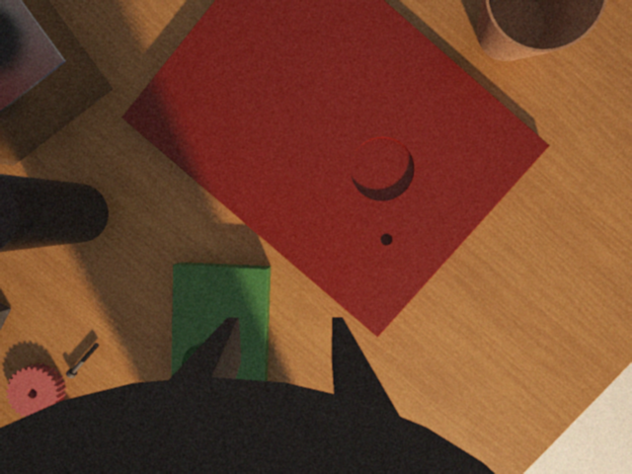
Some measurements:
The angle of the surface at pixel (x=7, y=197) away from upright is 89°.
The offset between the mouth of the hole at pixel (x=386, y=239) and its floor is 0.004 meters.
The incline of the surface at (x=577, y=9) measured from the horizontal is 75°.
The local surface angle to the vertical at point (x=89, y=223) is 0°.
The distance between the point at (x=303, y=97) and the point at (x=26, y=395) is 0.239 meters.
